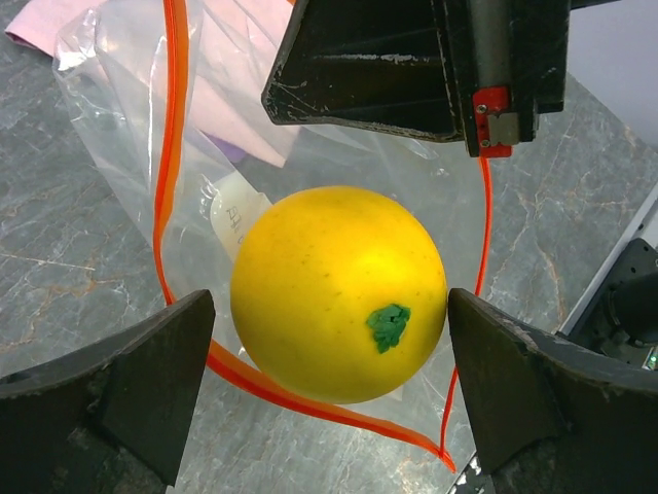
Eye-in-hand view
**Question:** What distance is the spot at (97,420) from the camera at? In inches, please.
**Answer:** 3.0 inches.

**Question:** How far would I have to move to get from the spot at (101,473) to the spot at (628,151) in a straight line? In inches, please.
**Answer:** 25.3 inches.

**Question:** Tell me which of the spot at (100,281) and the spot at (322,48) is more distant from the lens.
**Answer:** The spot at (100,281).

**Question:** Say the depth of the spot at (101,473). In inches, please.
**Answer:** 3.0 inches.

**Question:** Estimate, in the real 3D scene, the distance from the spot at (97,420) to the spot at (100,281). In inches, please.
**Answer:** 10.0 inches.

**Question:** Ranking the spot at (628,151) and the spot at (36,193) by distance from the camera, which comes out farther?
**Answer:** The spot at (628,151).

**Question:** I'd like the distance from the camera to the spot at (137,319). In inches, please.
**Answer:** 11.5 inches.

